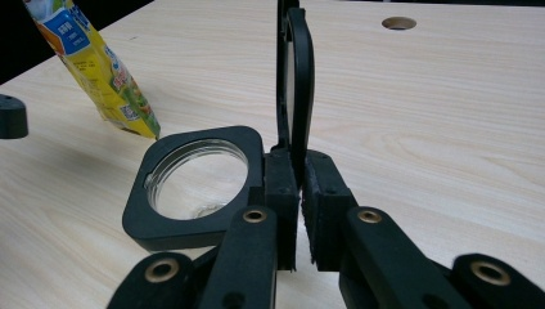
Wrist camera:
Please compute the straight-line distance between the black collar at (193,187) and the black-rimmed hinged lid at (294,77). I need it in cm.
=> 19.4 centimetres
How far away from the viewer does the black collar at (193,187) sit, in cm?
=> 25.3 centimetres
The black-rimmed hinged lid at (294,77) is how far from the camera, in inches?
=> 3.3 inches
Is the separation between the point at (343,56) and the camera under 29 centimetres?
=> no
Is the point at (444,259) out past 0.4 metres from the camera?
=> no
